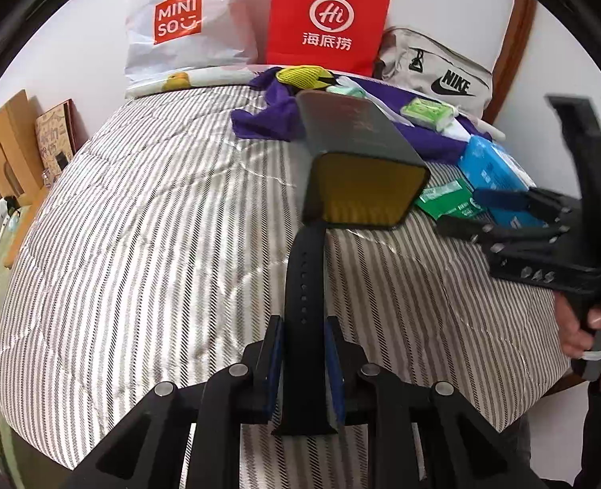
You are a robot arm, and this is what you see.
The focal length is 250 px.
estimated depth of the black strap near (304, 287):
0.132 metres
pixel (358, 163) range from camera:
0.131 metres
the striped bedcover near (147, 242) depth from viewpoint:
0.146 metres
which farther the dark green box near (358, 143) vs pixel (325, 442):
The dark green box near (358, 143)
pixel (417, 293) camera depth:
0.151 metres
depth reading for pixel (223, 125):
0.254 metres
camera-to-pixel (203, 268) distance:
0.141 metres
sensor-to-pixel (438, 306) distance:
0.146 metres
